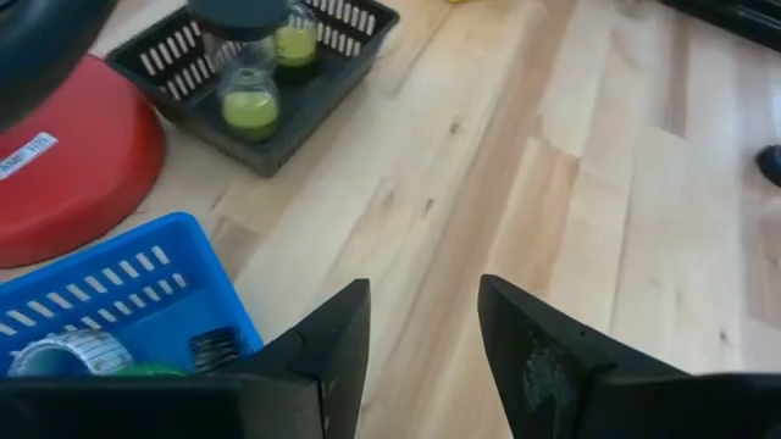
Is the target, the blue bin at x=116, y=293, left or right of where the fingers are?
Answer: left
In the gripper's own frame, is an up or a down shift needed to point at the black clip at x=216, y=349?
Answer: down
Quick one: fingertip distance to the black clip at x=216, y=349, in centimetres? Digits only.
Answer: 10.9
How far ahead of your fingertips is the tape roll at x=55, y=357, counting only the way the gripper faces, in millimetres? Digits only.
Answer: 45
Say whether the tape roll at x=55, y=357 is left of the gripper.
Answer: yes
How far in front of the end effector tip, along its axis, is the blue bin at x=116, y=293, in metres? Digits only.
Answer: 0.066
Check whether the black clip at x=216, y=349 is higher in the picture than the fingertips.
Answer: no
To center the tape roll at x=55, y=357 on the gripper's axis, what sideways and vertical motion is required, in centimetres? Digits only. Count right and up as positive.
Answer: [-15.9, -5.9]
